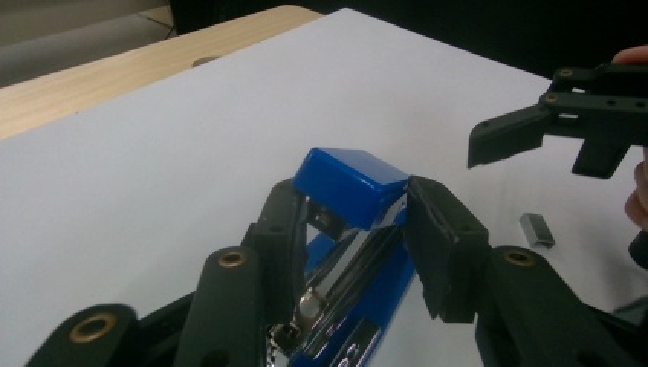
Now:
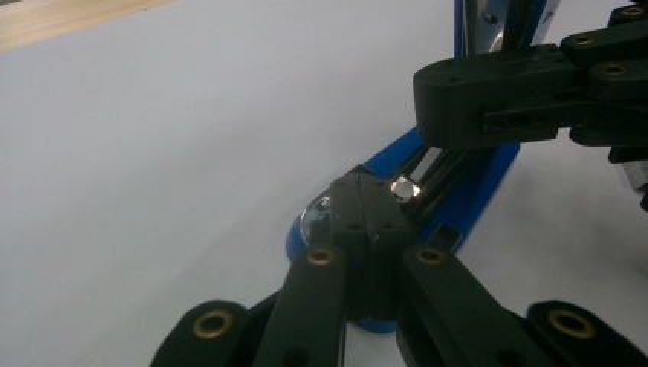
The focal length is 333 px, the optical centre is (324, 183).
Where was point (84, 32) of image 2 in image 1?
[8, 142]
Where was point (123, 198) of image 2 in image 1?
[45, 327]
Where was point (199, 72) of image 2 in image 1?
[131, 175]
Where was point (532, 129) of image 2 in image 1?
moved
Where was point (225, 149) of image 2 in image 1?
[157, 256]
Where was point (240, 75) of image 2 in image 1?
[173, 174]
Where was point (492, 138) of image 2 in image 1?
moved
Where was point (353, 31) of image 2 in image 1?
[283, 117]
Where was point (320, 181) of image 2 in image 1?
hidden
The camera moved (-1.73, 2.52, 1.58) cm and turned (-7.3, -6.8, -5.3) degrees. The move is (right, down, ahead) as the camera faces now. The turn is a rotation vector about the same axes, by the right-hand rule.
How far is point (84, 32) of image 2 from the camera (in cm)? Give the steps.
In image 1: (8, 142)
Lens distortion: small
With the camera's turn undone = (8, 142) rotated by (7.3, 6.8, 5.3) degrees = (75, 79)
Parallax in y = 79 − 32 = 47 px
Pixels from centre = 79 − 183 = -104 px
Depth = (focal length × move down − pixels from centre × move ahead) ÷ parallax = (333 × 2.52 − (-104) × 1.58) ÷ 47 = (839.16 − (-164.32)) ÷ 47 = 1003.48 ÷ 47 = 21.4 cm
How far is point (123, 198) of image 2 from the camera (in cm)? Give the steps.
In image 1: (45, 327)
Lens distortion: small
With the camera's turn undone = (45, 327) rotated by (7.3, 6.8, 5.3) degrees = (107, 248)
Parallax in y = 248 − 198 = 50 px
Pixels from centre = 248 − 183 = 65 px
Depth = (focal length × move down − pixels from centre × move ahead) ÷ parallax = (333 × 2.52 − 65 × 1.58) ÷ 50 = (839.16 − 102.7) ÷ 50 = 736.46 ÷ 50 = 14.7 cm
